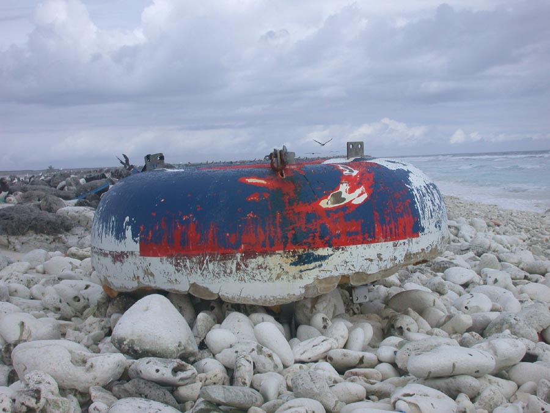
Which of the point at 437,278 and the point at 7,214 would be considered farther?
the point at 7,214

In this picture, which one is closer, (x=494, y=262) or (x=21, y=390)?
(x=21, y=390)

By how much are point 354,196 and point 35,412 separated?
2.59 meters

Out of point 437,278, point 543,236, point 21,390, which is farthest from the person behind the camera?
point 543,236

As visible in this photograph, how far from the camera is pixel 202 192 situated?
4242mm

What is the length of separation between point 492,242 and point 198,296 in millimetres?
6623

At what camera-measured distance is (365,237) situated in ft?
13.4

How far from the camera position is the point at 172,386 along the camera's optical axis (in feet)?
11.0

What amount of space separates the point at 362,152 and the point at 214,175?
5.33 ft

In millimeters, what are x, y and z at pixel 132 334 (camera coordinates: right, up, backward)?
(-951, -855, -3613)

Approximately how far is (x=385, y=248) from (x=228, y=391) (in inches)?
68.1

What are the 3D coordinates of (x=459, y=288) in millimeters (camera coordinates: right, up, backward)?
(2034, -901, -5941)

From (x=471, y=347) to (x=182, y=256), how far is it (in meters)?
2.18

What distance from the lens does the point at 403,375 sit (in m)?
3.66

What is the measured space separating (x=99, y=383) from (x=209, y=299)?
1110 millimetres

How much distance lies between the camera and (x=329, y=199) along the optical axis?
13.6ft

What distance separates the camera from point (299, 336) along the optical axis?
4.27 meters

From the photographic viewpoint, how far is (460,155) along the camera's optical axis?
76.9 metres

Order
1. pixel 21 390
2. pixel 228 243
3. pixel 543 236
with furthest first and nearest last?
pixel 543 236
pixel 228 243
pixel 21 390

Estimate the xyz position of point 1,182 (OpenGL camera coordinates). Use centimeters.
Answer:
(-983, 88, -1942)

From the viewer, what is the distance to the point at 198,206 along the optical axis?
4.15 meters

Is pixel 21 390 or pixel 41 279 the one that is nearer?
pixel 21 390

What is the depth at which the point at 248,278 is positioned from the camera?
4.02 meters
